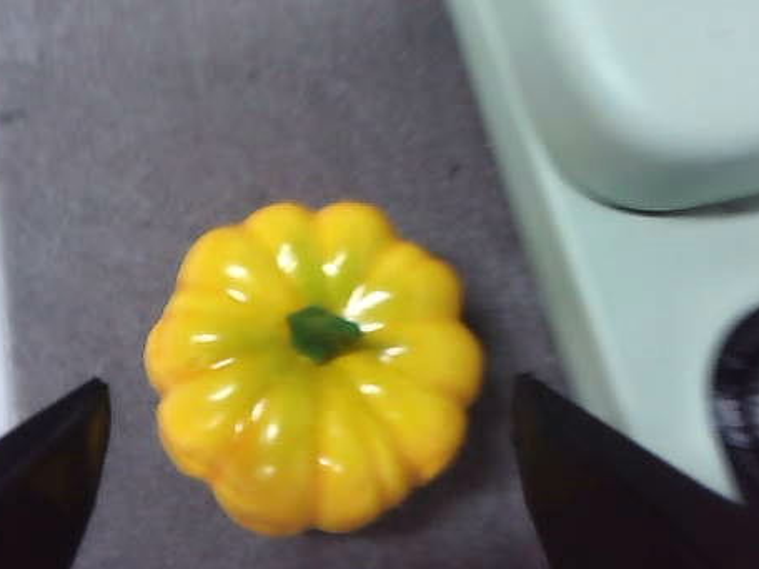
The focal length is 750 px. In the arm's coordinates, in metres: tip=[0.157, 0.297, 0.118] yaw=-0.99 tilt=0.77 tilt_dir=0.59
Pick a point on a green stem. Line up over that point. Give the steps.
Green stem: at (323, 333)
Where the gripper would land: (313, 426)
Offset right in the image ≈ 0.002 m
Offset up in the image ≈ 0.019 m
Image right, in the arm's axes = (cos(yaw), sin(yaw)) = (cos(-0.99), sin(-0.99)) = (0.549, -0.836)
Image up, in the arm's axes = (-sin(yaw), cos(yaw)) = (0.836, 0.549)
Move = offset right × image right + offset up × image up = 0.002 × (0.549, -0.836) + 0.019 × (0.836, 0.549) = (0.017, 0.009) m
Target = tip + move = (0.157, 0.297) + (0.017, 0.009) = (0.174, 0.306) m
Distance to move = √(0.017² + 0.009²) = 0.019 m
Already lined up (within 0.02 m)? 0.019 < 0.02, so yes
